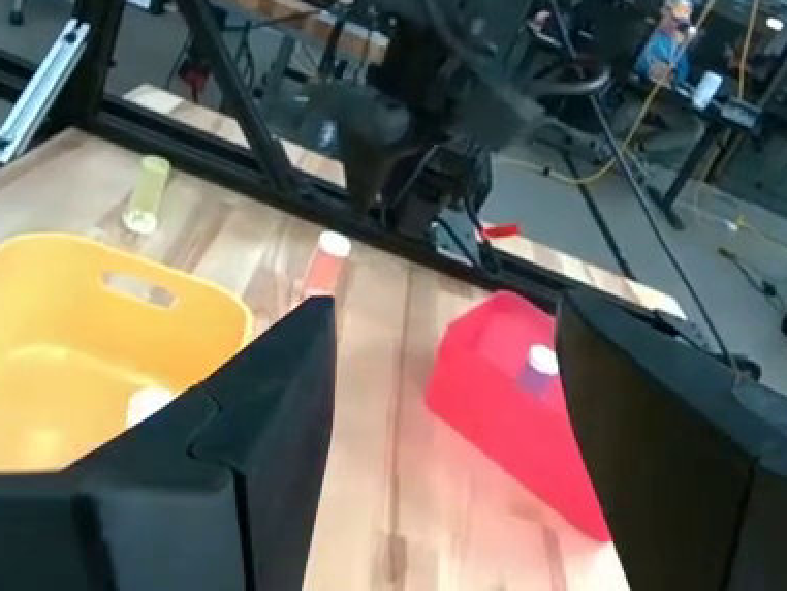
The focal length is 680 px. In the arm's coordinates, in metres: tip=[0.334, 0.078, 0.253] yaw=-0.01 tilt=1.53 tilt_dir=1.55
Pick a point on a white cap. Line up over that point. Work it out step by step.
White cap: at (536, 354)
Spot straight below the gripper: below the picture
Offset right in the picture: about 0.183 m
Offset up in the picture: about 0.350 m
Picture right, in the arm's axes = (cos(yaw), sin(yaw)) = (cos(-0.01), sin(-0.01)) = (1.000, -0.010)
Picture up, in the arm's axes = (-sin(yaw), cos(yaw)) = (0.010, 1.000)
Move = offset right * picture right + offset up * picture up = 0.183 * (1.000, -0.010) + 0.350 * (0.010, 1.000) = (0.186, 0.348) m
New position = tip + move = (0.334, 0.078) + (0.186, 0.348) = (0.520, 0.426) m
Length of the move = sqrt(0.186^2 + 0.348^2) = 0.395 m
Already lined up (within 0.02 m)? 0.395 >= 0.02, so no
